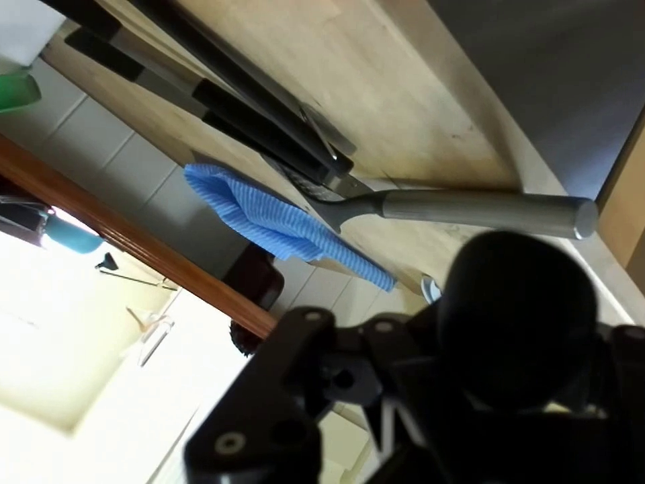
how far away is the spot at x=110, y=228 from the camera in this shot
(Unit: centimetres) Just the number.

80.8

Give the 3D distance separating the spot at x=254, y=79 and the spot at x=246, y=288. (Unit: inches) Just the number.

26.8

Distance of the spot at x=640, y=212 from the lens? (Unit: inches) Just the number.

15.9

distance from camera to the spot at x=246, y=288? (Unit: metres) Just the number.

0.993

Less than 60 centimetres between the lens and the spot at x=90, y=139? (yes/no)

No.

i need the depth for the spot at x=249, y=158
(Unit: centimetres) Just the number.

58.2

